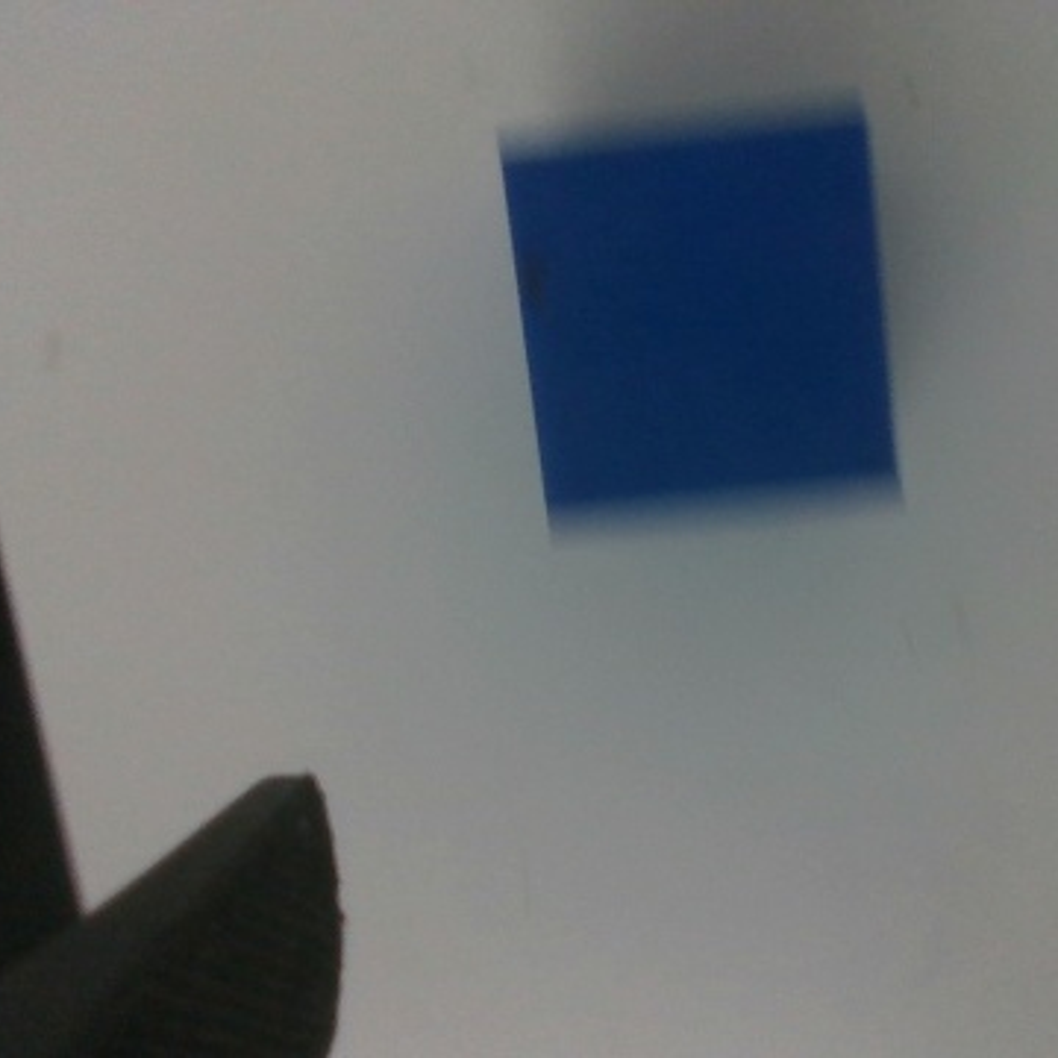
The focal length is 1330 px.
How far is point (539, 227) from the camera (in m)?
0.182
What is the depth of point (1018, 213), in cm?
23.4
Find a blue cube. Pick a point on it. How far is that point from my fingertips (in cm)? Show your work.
Where the fingertips would meet: pixel (761, 855), depth ~ 11.9 cm
Blue cube: pixel (689, 233), depth ~ 18.2 cm
Ahead = object depth - fingertip depth = 18.2 - 11.9 = 6.3 cm
Right of the fingertips ~ -0.8 cm
Down from the fingertips ~ -7.0 cm
Total distance = sqrt(ahead**2 + right**2 + down**2) = sqrt(6.3**2 + (-0.8)**2 + (-7.0)**2) = 9.5 cm
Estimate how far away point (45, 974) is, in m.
0.086
